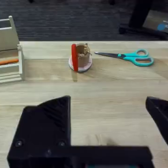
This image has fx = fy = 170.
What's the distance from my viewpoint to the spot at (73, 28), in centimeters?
Relative to the camera, the spot at (73, 28) sits at a depth of 198.9 centimeters.
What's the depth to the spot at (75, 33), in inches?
From the viewpoint of this photo, the spot at (75, 33) is 76.7 inches away.
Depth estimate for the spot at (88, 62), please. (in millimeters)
The range from the camera to the spot at (88, 62) is 593 millimeters.
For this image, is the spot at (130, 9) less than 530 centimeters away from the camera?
Yes.
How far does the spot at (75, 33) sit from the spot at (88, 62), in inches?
The segment joining the spot at (88, 62) and the spot at (75, 33) has a length of 57.1 inches.
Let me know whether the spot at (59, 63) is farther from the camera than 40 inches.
No.
